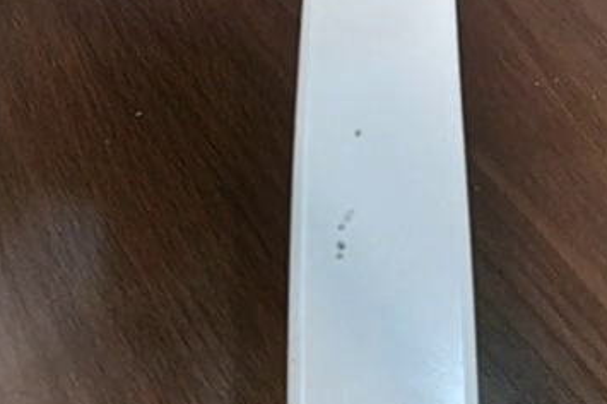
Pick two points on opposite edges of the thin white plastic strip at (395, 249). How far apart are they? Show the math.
Real size: about 2.8 cm
Endpoints: (291, 251), (468, 248)
Size in pixels = sqrt((468 - 291)^2 + (251 - 248)^2) = 177 px
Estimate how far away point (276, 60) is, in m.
0.161
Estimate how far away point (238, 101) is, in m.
0.152
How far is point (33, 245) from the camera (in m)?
0.124
